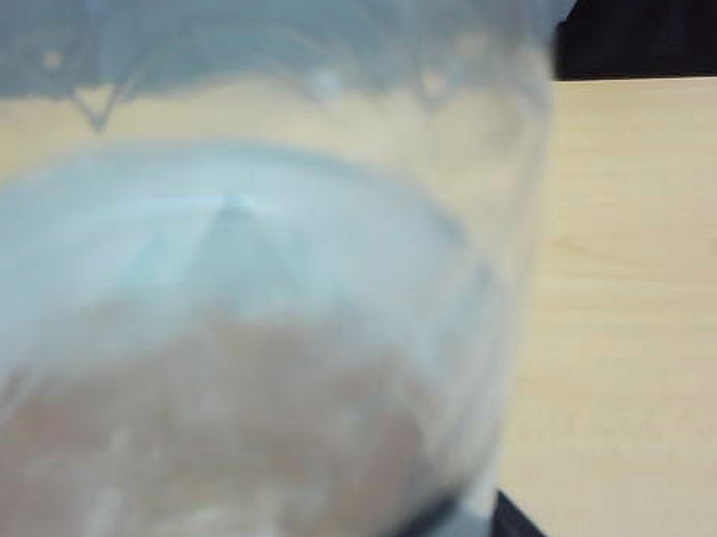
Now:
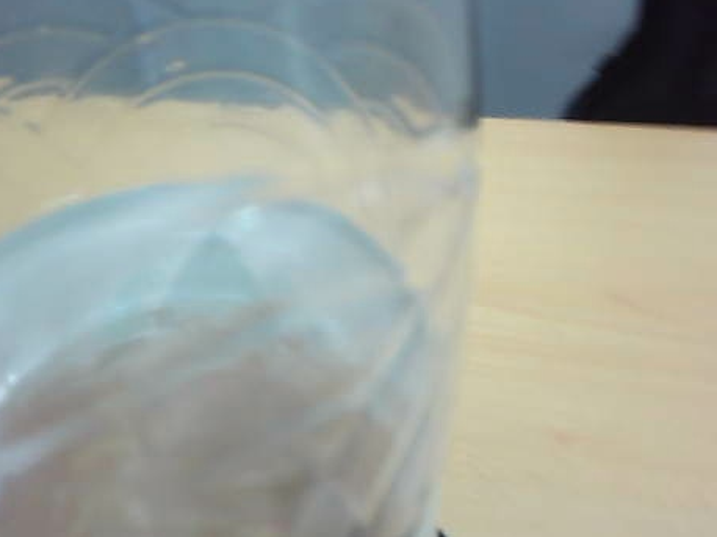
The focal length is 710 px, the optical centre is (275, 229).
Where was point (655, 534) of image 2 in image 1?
[602, 461]
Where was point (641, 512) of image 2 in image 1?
[588, 441]
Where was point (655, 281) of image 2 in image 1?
[596, 221]
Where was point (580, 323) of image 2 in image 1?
[524, 268]
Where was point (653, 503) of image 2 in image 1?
[600, 431]
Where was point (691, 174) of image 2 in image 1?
[629, 118]
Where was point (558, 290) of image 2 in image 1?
[502, 239]
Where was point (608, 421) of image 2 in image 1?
[554, 358]
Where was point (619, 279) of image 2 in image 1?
[561, 223]
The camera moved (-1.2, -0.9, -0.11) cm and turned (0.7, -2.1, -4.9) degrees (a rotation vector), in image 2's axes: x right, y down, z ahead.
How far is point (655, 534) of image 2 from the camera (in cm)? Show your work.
In image 1: (602, 461)
Lens distortion: small
Without the rotation = (602, 461) rotated by (-0.7, 2.1, 4.9) degrees = (614, 504)
Disparity in x = 614 - 655 = -41 px
Pixels from centre = 614 - 275 = 339 px
Depth = (focal length · move right - pixels from centre · move ahead) / disparity = (710 · (-1.2) - 339 · (-0.11)) / (-41) = (-852 - (-37.29)) / (-41) = -814.71 / (-41) = 19.9 cm
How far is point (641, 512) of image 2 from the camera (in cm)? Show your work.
In image 1: (588, 441)
Lens distortion: small
Without the rotation = (588, 441) rotated by (-0.7, 2.1, 4.9) degrees = (601, 482)
Disparity in x = 601 - 641 = -40 px
Pixels from centre = 601 - 275 = 326 px
Depth = (focal length · move right - pixels from centre · move ahead) / disparity = (710 · (-1.2) - 326 · (-0.11)) / (-40) = (-852 - (-35.86)) / (-40) = -816.14 / (-40) = 20.4 cm
